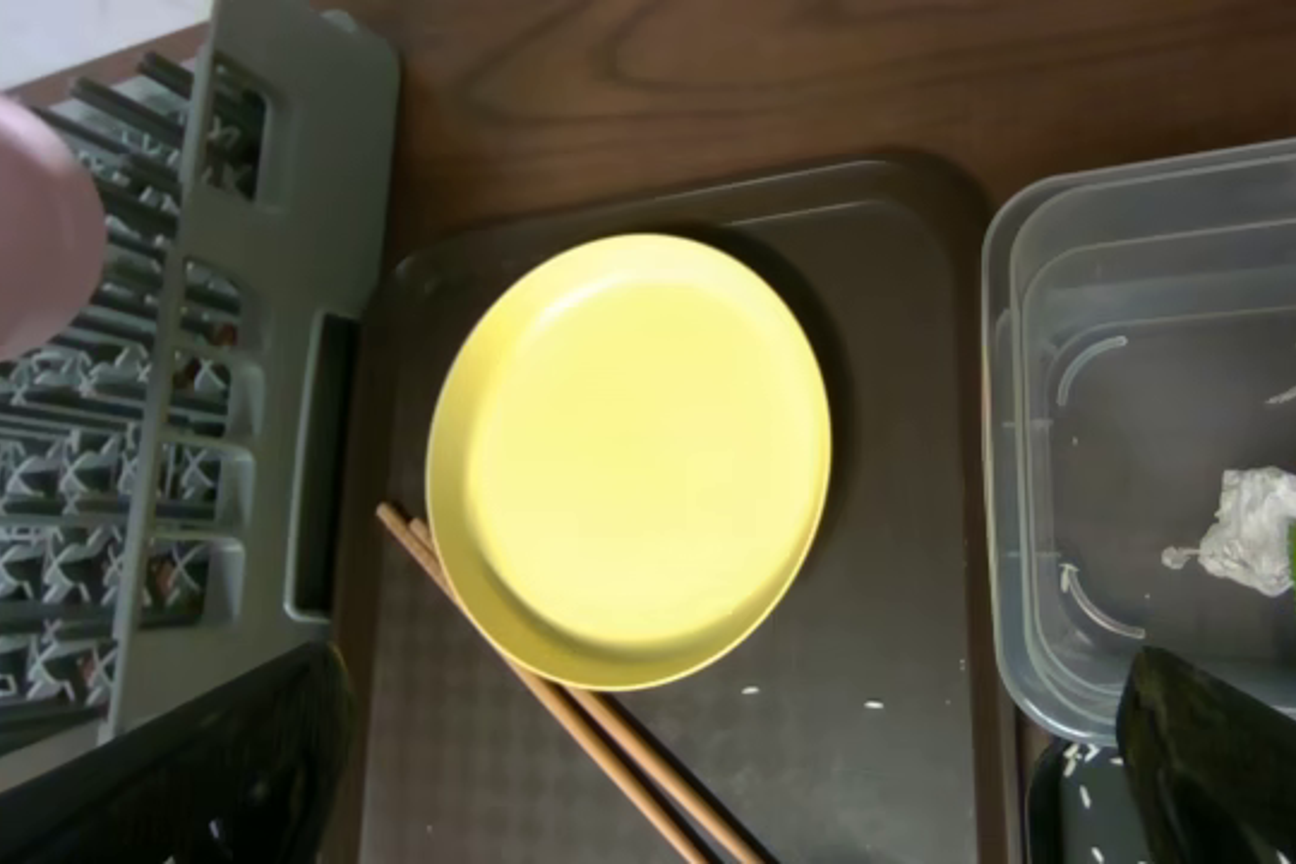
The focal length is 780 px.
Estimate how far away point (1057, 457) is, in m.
0.27
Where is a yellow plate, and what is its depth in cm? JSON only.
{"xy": [627, 442], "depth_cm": 33.5}
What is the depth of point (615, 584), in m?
0.33
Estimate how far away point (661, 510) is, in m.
0.32
